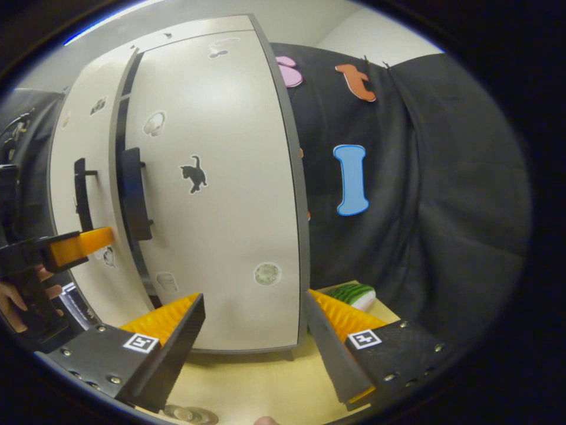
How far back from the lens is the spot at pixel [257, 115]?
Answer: Estimated at 0.243 m.
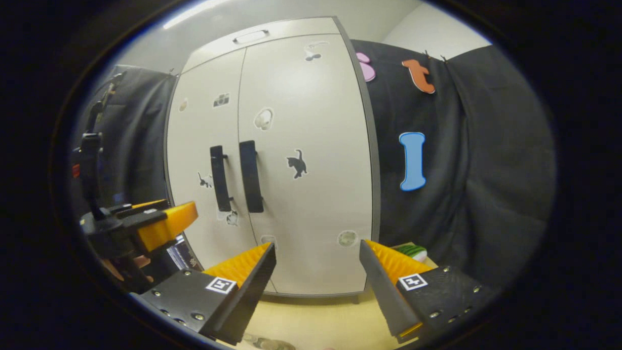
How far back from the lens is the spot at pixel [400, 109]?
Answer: Estimated at 0.614 m.
